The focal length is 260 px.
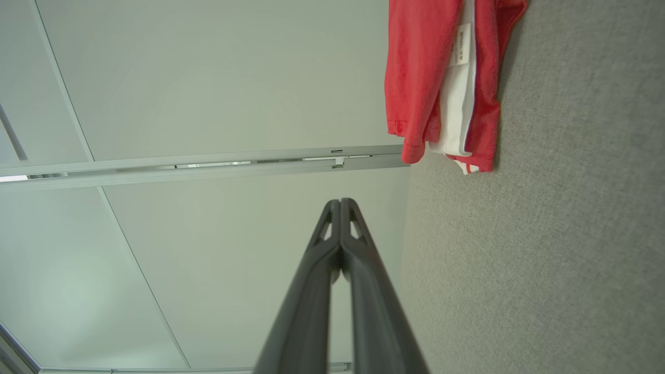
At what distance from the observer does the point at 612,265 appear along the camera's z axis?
0.359ft

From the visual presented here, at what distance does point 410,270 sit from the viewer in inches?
14.84

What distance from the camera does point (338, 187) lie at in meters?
0.79

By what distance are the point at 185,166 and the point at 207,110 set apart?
0.18m

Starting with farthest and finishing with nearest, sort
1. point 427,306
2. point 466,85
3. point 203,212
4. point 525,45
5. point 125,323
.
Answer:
point 125,323
point 203,212
point 427,306
point 466,85
point 525,45

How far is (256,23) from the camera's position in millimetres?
620

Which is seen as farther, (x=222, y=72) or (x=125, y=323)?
(x=125, y=323)

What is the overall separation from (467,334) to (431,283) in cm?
7.3

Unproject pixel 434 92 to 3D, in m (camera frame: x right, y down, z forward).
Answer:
(0.077, -0.071, 0.195)

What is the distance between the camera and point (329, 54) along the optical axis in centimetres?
65.1

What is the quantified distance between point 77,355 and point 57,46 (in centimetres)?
122.8

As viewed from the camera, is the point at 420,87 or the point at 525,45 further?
the point at 420,87

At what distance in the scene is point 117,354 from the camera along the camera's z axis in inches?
40.50

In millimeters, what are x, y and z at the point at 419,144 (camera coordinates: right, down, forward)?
(73, -35, 216)

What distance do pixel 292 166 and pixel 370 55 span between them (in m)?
0.36

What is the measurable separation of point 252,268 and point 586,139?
0.93 m

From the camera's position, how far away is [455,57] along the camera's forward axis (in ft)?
0.60

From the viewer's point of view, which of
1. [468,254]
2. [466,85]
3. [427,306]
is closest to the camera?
[466,85]

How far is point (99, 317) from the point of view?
36.81 inches

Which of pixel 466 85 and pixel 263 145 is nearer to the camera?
pixel 466 85

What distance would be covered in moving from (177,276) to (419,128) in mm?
995

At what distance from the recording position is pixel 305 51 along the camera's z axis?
647 mm

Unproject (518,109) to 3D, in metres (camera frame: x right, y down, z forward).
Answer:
(0.113, -0.046, 0.154)
